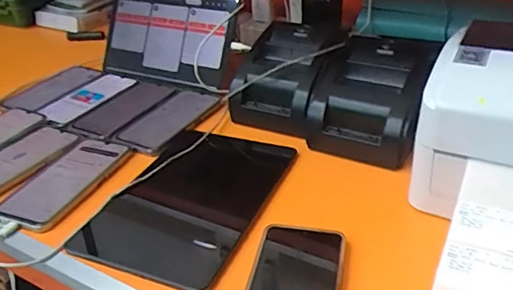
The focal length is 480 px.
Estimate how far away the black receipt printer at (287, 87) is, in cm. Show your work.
Opposite edges: (302, 25), (260, 128)
Physical size across the view ≈ 16.0 cm
Size in pixels = sqrt((302 - 260)^2 + (128 - 25)^2) = 111 px
Distance from the camera = focal length * physical size / size in pixels = 480 * 16.0 / 111 = 69.2 cm
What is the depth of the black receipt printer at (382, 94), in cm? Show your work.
Opposite edges: (389, 37), (352, 160)
Physical size across the view ≈ 16.4 cm
Size in pixels = sqrt((389 - 352)^2 + (160 - 37)^2) = 128 px
Distance from the camera = focal length * physical size / size in pixels = 480 * 16.4 / 128 = 61.5 cm
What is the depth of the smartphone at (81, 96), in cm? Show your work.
Opposite edges: (37, 112), (136, 81)
Physical size across the view ≈ 16.8 cm
Size in pixels = sqrt((136 - 37)^2 + (112 - 81)^2) = 104 px
Distance from the camera = focal length * physical size / size in pixels = 480 * 16.8 / 104 = 77.5 cm
